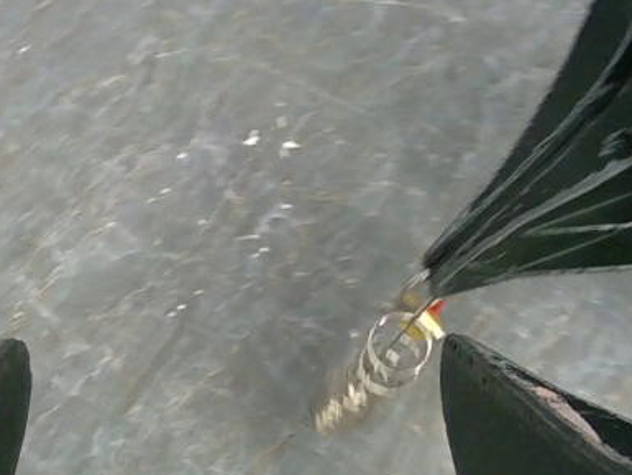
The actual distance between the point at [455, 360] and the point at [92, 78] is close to 399 millimeters.
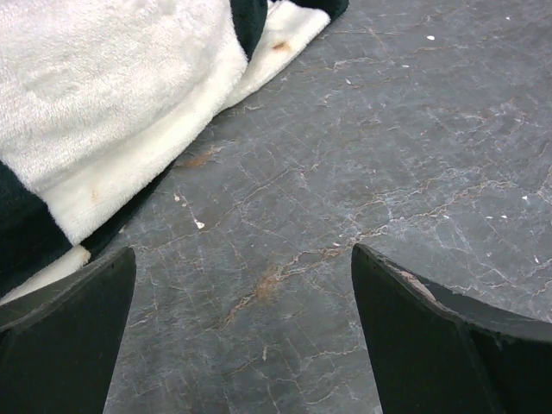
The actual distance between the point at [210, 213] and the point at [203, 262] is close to 33 millimeters.
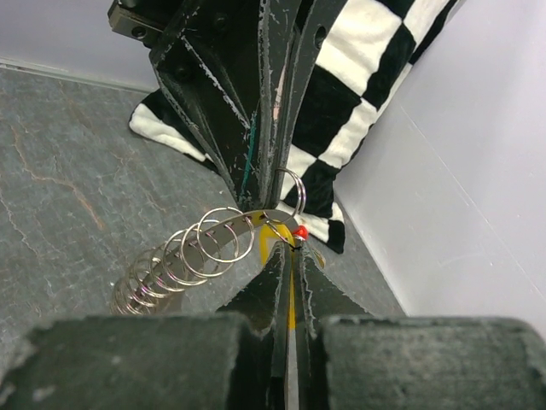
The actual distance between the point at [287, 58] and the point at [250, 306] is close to 103 millimeters.
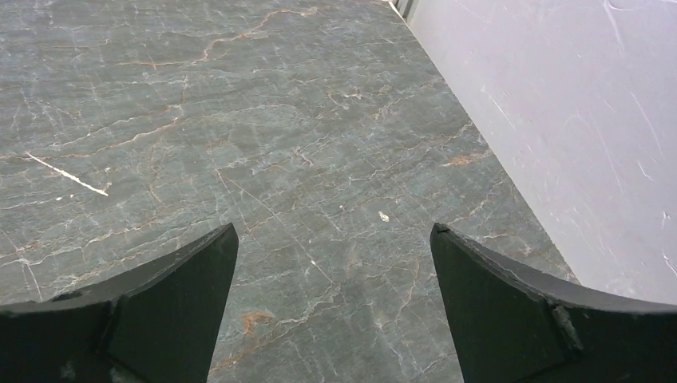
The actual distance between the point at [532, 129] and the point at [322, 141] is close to 224 millimeters.
